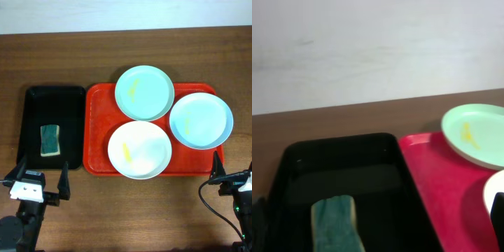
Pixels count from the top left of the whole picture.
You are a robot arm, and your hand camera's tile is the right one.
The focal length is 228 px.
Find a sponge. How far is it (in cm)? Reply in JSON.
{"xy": [337, 223], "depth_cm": 25.7}
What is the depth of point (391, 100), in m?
0.654
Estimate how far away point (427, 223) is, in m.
0.247
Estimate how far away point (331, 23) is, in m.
0.532
